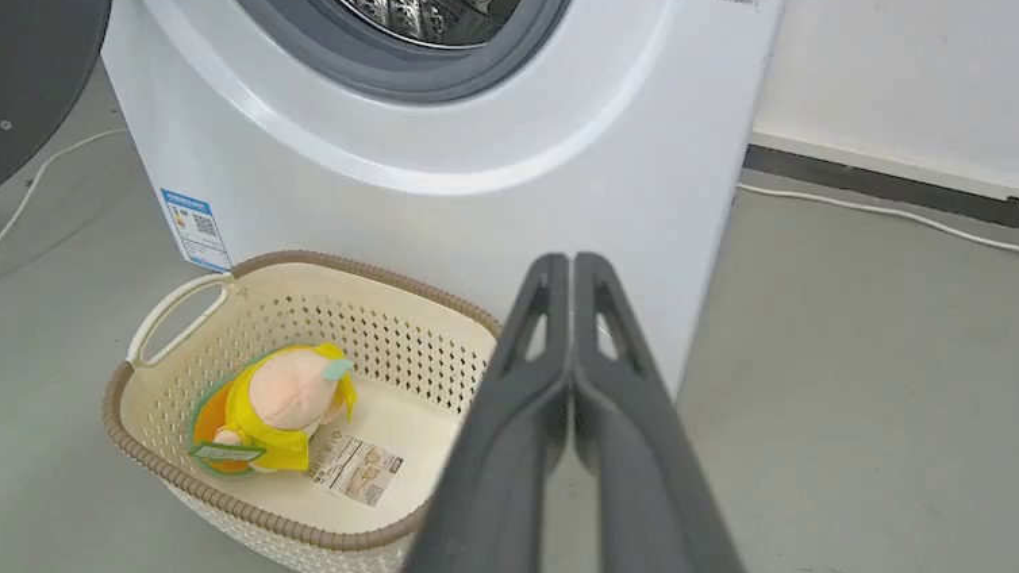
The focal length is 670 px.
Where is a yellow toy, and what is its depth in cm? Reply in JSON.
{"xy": [291, 393], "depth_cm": 54.4}
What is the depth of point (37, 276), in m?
0.83
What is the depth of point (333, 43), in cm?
57.0
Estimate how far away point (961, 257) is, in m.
0.93
